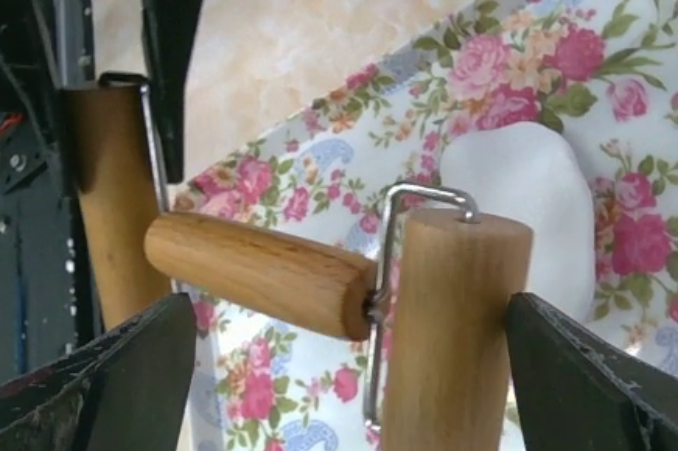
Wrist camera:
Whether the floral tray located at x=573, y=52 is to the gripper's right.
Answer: Yes
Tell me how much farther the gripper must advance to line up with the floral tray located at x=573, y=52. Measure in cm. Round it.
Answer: Approx. 17 cm
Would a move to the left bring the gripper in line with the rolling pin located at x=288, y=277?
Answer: Yes
